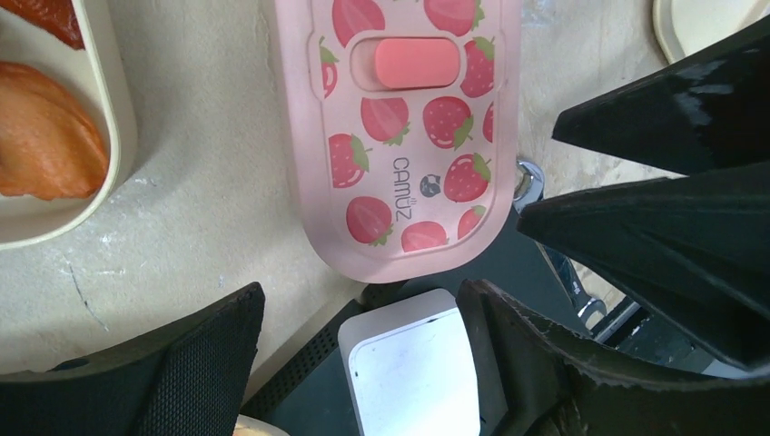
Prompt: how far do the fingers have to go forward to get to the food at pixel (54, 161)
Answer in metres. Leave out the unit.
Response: 0.031

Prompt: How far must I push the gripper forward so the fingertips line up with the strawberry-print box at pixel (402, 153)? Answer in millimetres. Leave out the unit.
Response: 49

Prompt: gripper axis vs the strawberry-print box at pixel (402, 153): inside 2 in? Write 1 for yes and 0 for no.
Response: 1

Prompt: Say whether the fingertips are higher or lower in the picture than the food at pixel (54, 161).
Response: lower

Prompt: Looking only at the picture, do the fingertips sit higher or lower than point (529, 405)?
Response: higher

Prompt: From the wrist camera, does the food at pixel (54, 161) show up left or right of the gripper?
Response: left

